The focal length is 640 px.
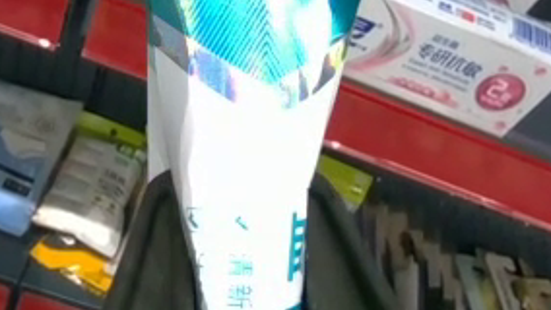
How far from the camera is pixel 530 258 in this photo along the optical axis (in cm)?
96.9

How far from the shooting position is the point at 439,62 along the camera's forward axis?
399 mm

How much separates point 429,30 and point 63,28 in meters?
0.213

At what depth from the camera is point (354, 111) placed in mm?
408

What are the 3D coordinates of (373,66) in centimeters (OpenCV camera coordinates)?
(5.6, -5.1, 39.9)

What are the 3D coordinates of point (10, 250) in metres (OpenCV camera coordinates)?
(-0.305, 0.110, 0.695)

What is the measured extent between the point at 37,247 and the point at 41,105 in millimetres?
193

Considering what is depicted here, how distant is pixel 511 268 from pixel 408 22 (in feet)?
2.184

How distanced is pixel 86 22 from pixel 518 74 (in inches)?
10.05

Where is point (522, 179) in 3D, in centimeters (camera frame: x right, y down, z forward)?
(15.8, 1.7, 44.5)

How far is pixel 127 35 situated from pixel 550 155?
280mm

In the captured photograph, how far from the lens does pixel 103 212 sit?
2.379 feet

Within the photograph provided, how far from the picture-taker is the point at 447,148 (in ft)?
1.407

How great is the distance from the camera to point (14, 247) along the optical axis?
698 millimetres

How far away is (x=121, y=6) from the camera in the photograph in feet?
1.224

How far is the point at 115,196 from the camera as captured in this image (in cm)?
75.2

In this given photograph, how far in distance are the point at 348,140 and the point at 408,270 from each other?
47.1 centimetres

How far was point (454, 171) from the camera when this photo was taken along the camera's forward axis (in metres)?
0.437
